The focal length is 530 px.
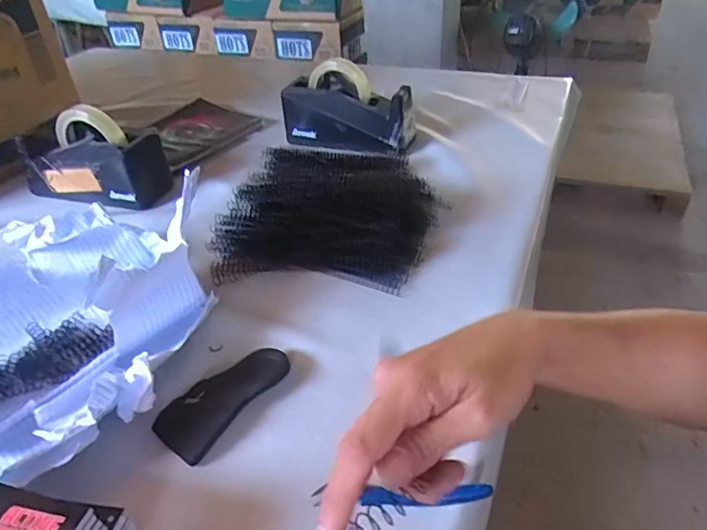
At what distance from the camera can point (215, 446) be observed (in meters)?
0.424

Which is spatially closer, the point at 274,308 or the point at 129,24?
the point at 274,308

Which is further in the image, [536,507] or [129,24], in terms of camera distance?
[129,24]

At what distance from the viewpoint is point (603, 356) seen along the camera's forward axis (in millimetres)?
295

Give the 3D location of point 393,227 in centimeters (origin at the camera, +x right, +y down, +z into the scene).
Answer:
(4.5, -4.2, 59.0)

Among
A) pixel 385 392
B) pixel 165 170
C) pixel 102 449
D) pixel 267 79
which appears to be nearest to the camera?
pixel 385 392

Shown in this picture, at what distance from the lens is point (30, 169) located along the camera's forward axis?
0.739 metres

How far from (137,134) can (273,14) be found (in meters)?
1.137

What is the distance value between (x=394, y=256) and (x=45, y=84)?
2.147ft

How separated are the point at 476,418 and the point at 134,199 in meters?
0.616

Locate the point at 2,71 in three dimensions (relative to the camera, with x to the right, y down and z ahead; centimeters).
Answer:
(-50.6, -27.9, 76.6)

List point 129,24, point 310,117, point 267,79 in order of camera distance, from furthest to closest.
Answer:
point 129,24 > point 267,79 > point 310,117

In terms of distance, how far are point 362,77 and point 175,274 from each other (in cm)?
45.2

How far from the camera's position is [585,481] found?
1.180 metres

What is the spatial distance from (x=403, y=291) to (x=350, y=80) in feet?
1.276

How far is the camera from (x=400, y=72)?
42.47 inches

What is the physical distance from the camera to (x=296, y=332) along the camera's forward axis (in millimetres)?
519

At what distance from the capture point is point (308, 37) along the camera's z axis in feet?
5.669

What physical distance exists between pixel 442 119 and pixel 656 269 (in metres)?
1.219

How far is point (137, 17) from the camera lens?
189.3 centimetres

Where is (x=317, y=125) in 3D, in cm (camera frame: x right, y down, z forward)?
(-5.6, -21.6, 82.1)

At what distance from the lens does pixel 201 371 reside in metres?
0.497

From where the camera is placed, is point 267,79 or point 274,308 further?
point 267,79
